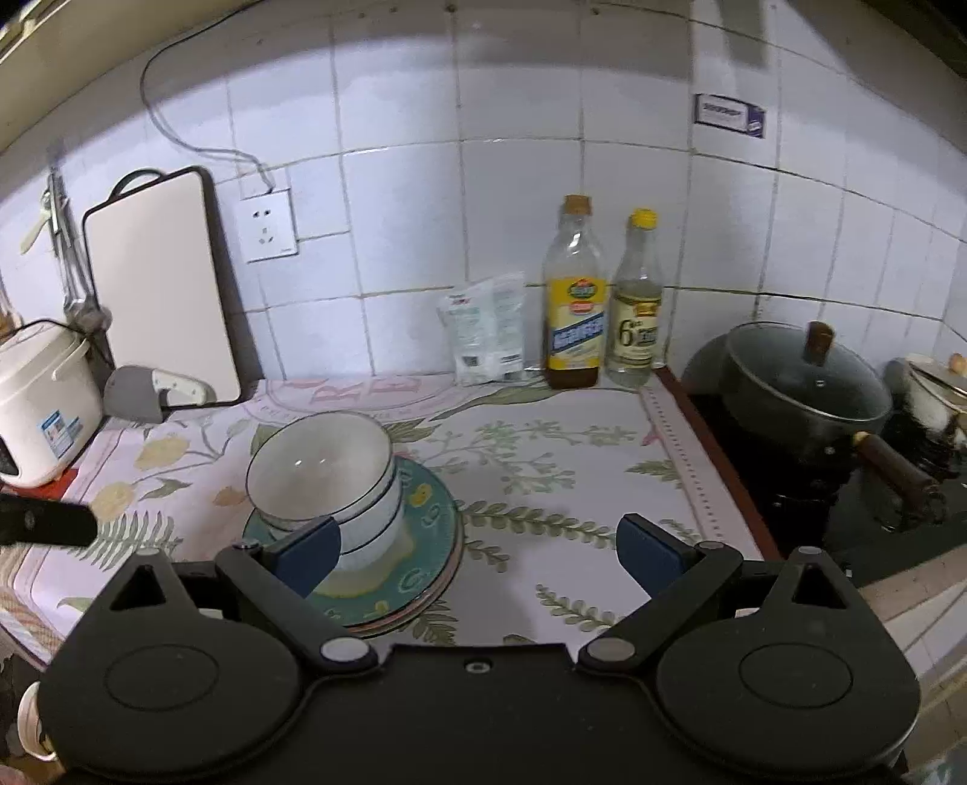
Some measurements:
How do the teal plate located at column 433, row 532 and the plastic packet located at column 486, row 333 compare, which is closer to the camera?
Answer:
The teal plate, it seems.
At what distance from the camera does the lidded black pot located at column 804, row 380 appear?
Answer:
The lidded black pot located at column 804, row 380 sits about 17.2 inches away.
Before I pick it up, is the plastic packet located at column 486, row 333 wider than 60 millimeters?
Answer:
Yes.
